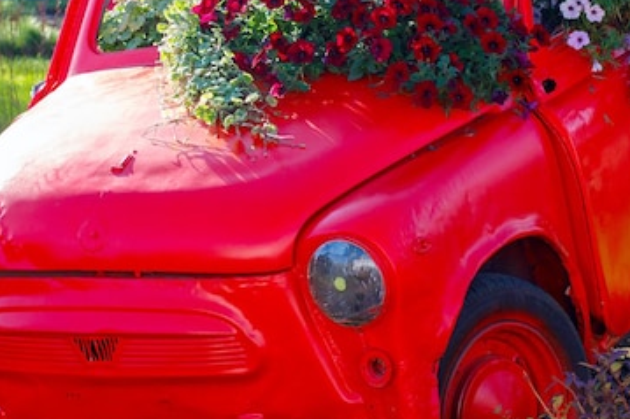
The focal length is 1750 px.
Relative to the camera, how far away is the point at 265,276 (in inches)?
162

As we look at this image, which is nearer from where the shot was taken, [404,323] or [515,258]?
[404,323]

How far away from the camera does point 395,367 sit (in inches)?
161

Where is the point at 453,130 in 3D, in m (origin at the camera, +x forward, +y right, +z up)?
(4.59, 0.36, 0.21)

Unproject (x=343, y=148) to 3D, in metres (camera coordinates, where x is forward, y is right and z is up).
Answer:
(4.38, 0.07, 0.15)

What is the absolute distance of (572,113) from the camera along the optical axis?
4.89m

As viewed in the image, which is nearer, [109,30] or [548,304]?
[548,304]

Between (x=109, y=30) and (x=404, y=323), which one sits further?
(x=109, y=30)

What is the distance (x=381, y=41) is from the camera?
4610 millimetres

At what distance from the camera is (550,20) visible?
5.14 m

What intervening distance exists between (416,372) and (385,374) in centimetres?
8

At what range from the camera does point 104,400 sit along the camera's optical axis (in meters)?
4.31

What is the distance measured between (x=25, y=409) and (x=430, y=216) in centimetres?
114

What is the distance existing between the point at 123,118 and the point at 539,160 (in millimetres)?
1139

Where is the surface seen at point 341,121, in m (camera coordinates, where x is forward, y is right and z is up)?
(4.51, 0.07, 0.23)

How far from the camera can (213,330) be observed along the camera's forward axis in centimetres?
414

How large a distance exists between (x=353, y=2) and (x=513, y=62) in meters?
0.47

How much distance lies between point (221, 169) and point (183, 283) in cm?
34

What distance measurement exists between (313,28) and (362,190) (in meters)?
0.71

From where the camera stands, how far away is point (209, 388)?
4.20m

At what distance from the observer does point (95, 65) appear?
5.43 m
